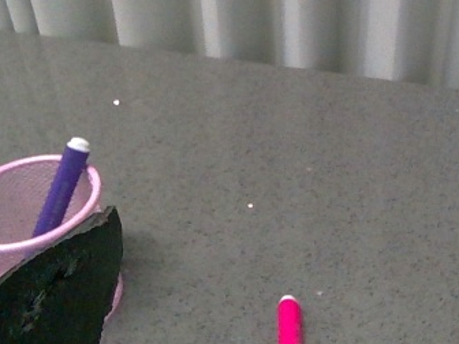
Need the left-right offset of the purple pen wrt the fingertips. A rough figure will do.
=> 0.15 metres to the left
How far does the hand need to go straight ahead to be even with the purple pen? A rough figure will do.
=> roughly 0.21 metres
